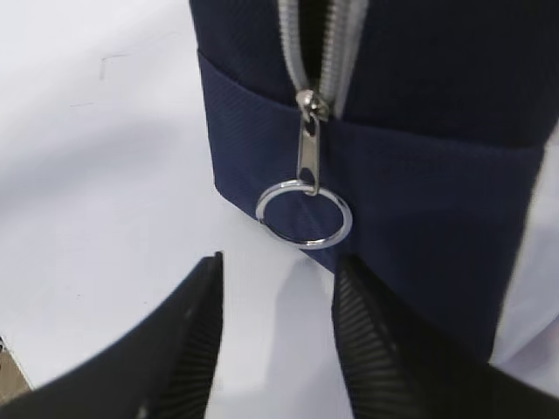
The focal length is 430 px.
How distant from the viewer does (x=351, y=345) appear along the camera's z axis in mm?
102

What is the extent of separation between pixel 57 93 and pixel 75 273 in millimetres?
161

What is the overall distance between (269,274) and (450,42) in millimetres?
135

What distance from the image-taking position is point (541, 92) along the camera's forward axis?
9.0 cm

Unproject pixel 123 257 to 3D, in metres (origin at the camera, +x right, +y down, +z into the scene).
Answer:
(-0.077, 0.031, 0.210)

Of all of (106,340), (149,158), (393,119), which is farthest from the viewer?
(149,158)

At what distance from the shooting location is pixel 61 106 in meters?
0.30

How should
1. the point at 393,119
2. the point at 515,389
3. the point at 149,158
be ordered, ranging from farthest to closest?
the point at 149,158 → the point at 393,119 → the point at 515,389

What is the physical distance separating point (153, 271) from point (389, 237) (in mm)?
120

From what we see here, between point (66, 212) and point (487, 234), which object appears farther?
point (66, 212)

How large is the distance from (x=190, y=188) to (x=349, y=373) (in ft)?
0.52

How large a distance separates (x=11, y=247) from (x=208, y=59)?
166mm

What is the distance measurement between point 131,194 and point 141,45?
159 millimetres

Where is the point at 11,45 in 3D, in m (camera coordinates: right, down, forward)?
(-0.225, -0.124, 0.360)

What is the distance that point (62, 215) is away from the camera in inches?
9.25

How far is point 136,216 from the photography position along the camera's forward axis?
23.0cm

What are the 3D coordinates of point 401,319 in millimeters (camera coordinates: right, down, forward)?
(23, 25, 84)

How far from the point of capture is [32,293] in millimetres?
199

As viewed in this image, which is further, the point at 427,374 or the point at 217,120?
the point at 217,120

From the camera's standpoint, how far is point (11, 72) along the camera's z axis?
332mm

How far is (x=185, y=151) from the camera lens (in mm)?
264

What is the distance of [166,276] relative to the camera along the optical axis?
0.20m

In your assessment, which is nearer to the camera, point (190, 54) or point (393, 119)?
point (393, 119)
